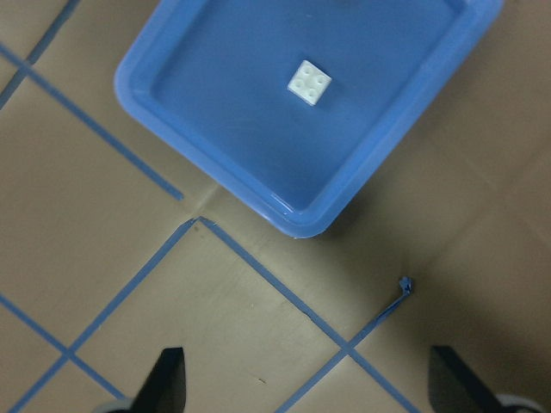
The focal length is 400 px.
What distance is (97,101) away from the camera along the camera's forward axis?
435mm

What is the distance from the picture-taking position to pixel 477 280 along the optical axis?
1.514 feet

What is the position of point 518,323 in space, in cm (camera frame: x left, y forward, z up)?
(-28.4, 46.9, -13.6)

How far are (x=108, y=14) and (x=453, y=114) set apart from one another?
382 millimetres

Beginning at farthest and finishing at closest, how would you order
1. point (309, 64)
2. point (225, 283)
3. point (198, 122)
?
point (225, 283), point (198, 122), point (309, 64)

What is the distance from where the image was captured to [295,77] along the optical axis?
1.337 feet

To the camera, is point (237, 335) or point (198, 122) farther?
point (237, 335)

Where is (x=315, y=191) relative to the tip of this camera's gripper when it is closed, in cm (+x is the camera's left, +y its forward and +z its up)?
(-3.0, 28.6, 7.6)

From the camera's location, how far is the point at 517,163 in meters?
0.44

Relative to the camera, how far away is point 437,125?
0.43 meters

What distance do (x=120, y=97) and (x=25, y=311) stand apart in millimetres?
286

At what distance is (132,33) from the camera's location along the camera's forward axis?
423mm

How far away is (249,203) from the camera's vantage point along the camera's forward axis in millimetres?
419

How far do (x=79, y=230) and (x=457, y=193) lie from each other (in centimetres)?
43.0

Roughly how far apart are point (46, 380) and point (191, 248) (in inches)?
9.89

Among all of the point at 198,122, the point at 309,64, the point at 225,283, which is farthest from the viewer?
the point at 225,283

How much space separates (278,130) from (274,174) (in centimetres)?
4.8

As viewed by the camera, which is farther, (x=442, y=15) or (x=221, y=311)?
(x=221, y=311)

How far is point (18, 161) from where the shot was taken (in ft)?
1.47

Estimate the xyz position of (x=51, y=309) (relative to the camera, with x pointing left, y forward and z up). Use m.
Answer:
(0.270, 0.475, -0.121)

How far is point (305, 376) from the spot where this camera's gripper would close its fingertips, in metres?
0.36

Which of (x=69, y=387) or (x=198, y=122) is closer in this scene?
(x=198, y=122)

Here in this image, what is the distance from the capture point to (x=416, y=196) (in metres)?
0.45

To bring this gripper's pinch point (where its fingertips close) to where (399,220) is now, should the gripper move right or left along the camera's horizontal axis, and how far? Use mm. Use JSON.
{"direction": "right", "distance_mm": 126}

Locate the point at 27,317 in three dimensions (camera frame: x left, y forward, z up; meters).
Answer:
(0.299, 0.477, -0.132)

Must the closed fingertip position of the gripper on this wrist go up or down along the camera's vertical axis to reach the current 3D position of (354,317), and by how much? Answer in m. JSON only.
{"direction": "down", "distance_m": 0.071}

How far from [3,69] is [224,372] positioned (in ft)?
1.39
